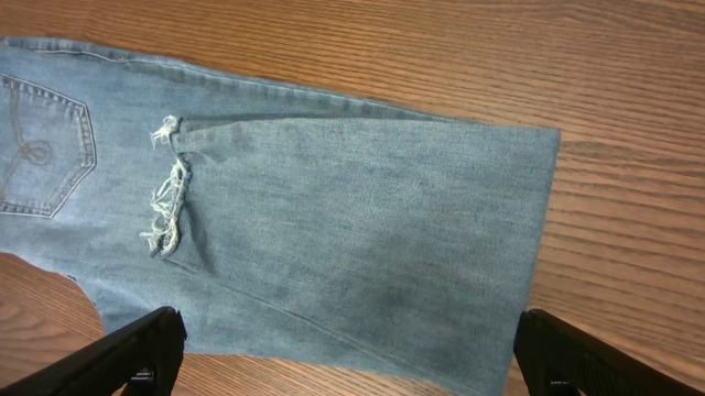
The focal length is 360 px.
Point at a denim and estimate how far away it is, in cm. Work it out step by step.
Pixel: (314, 215)
Edges: (231, 352), (281, 84)
Apparent size = √((281 − 231)² + (352 − 84)²) = 273 px
Real size ≈ 23.1 cm
Depth = focal length × real size ÷ apparent size = 360 × 23.1 ÷ 273 = 30.5 cm
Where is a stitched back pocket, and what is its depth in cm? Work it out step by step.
Pixel: (47, 147)
Edges: (47, 89), (47, 217)
Apparent size = 217 − 89 = 128 px
Real size ≈ 12.8 cm
Depth = focal length × real size ÷ apparent size = 360 × 12.8 ÷ 128 = 36.0 cm
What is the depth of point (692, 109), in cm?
22.7
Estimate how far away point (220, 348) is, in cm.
30.5
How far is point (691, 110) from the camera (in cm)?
22.7
